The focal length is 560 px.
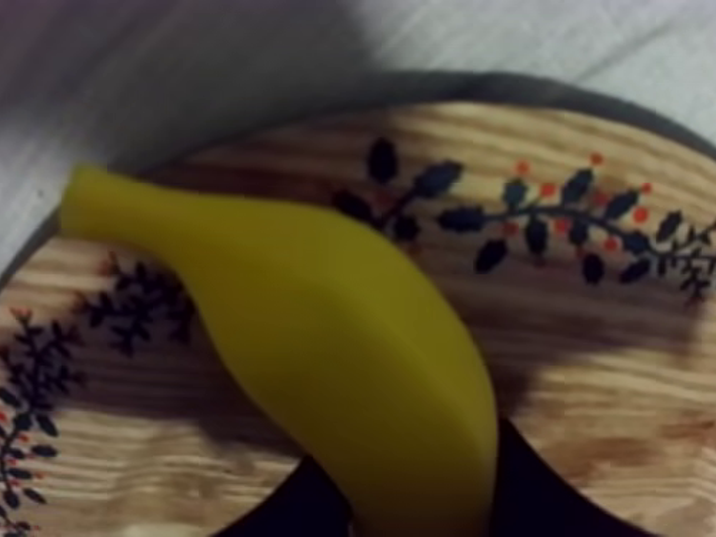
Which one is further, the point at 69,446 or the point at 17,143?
the point at 69,446

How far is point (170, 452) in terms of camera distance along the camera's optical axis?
9.6 centimetres

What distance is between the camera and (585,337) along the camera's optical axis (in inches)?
3.40

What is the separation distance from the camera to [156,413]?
0.090 m

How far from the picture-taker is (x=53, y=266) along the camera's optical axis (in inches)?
2.97

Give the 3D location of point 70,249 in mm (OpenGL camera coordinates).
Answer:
(-43, 3, -74)

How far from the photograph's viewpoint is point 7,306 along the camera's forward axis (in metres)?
0.078

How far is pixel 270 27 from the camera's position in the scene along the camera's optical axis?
0.217 feet

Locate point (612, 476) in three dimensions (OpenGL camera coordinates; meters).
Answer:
(0.054, -0.045, -0.104)

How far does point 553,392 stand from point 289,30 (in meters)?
0.073

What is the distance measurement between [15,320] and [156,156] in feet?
0.125

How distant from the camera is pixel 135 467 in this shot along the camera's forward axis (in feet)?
0.316

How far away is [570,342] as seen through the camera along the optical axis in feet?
0.284

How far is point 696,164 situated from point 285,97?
0.062m

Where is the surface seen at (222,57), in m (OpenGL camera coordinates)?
(-0.018, 0.028, -0.068)

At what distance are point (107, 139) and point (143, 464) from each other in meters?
0.061

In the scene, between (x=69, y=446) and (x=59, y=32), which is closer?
(x=59, y=32)

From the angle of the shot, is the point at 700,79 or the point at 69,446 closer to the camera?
the point at 700,79

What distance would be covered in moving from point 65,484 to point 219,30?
3.67 inches

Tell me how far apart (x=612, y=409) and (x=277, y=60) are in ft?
0.274

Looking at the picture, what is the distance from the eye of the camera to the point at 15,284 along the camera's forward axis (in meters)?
0.076
